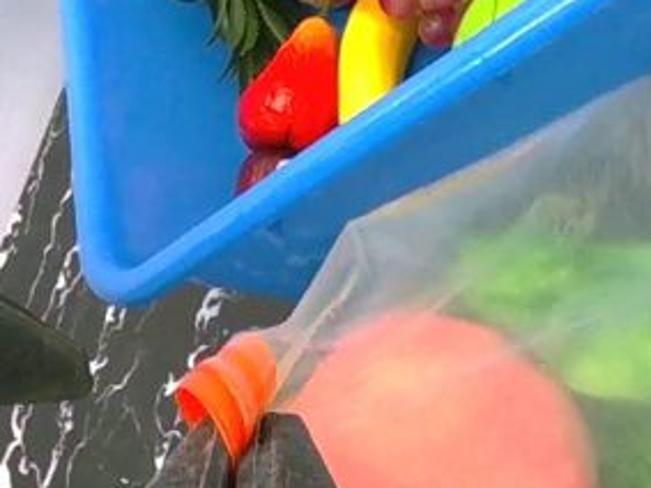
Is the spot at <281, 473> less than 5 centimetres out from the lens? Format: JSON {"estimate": false}
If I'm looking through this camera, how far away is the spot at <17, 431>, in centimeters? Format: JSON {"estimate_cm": 66.1}
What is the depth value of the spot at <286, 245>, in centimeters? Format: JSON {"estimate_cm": 43.4}
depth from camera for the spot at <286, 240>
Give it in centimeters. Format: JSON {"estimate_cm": 42.8}
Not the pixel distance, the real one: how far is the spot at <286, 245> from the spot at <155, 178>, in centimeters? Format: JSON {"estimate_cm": 9.9}
